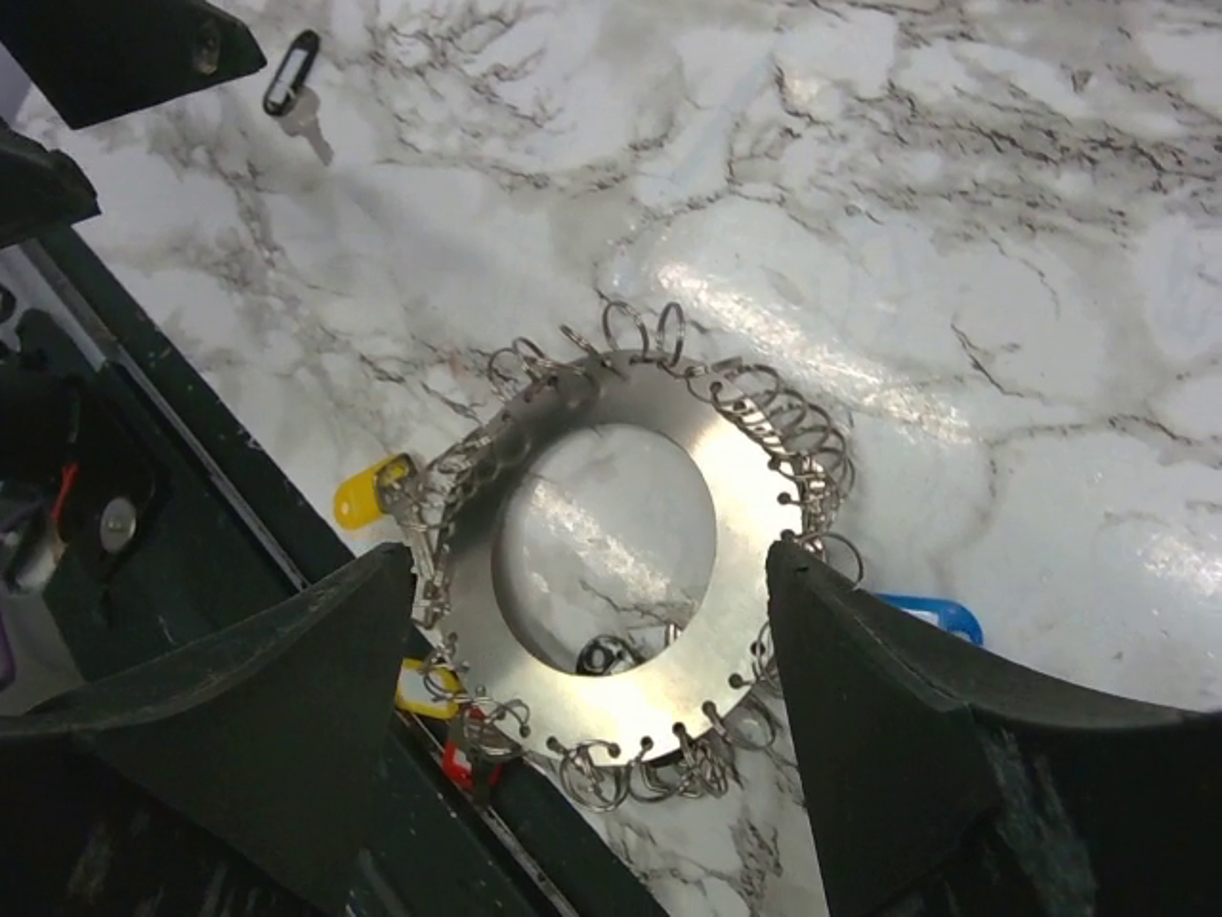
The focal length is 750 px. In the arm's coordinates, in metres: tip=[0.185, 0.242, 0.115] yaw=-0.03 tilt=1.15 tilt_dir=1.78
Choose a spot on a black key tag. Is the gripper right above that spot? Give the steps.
Black key tag: pixel (294, 67)
Going straight down, the gripper lands at: (731, 584)
Gap right in the picture ≈ -0.222 m
Gap up in the picture ≈ 0.270 m
Picture right, in the arm's axes = (cos(yaw), sin(yaw)) = (cos(-0.03), sin(-0.03)) = (1.000, -0.030)
Picture up, in the arm's axes = (-sin(yaw), cos(yaw)) = (0.030, 1.000)
Move = gap right × picture right + gap up × picture up = -0.222 × (1.000, -0.030) + 0.270 × (0.030, 1.000) = (-0.214, 0.277) m
New position = tip + move = (0.185, 0.242) + (-0.214, 0.277) = (-0.029, 0.519) m
Distance to move = √((-0.214)² + 0.277²) = 0.350 m
Lined up (within 0.02 m)? 0.350 ≥ 0.02, so no
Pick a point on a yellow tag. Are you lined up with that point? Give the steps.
Yellow tag: pixel (413, 696)
Going straight down, the gripper lands at: (731, 584)
Gap right in the picture ≈ -0.142 m
Gap up in the picture ≈ -0.038 m
Picture right, in the arm's axes = (cos(yaw), sin(yaw)) = (cos(-0.03), sin(-0.03)) = (1.000, -0.030)
Picture up, in the arm's axes = (-sin(yaw), cos(yaw)) = (0.030, 1.000)
Move = gap right × picture right + gap up × picture up = -0.142 × (1.000, -0.030) + (-0.038) × (0.030, 1.000) = (-0.143, -0.034) m
New position = tip + move = (0.185, 0.242) + (-0.143, -0.034) = (0.042, 0.208) m
Distance to move = √((-0.143)² + (-0.034)²) = 0.147 m
Lined up (within 0.02 m)? 0.147 ≥ 0.02, so no
